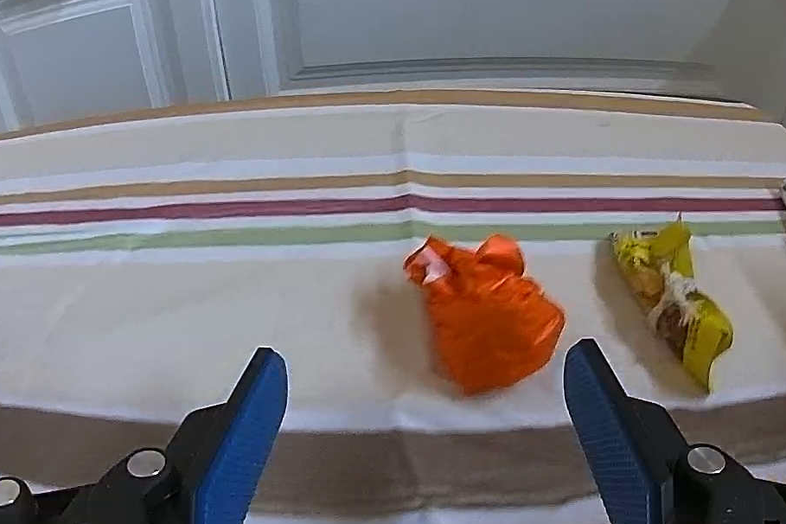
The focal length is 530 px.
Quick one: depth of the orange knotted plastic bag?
~159 millimeters
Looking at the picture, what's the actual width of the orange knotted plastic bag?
~36 millimeters
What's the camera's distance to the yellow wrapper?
~173 millimeters
